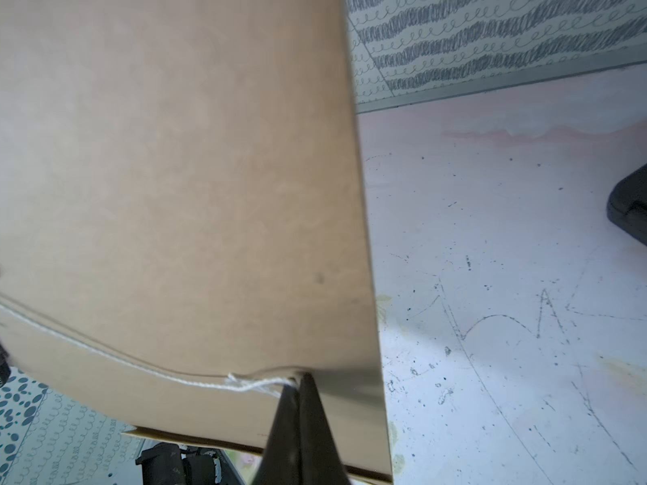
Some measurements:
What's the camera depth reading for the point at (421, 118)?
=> 498 millimetres
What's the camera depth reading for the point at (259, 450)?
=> 196 millimetres
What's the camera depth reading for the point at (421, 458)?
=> 345 millimetres
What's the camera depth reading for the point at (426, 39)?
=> 436 millimetres
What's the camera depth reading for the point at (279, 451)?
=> 64 millimetres
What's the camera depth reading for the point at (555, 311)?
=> 320 millimetres
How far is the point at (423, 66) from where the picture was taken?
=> 486 millimetres
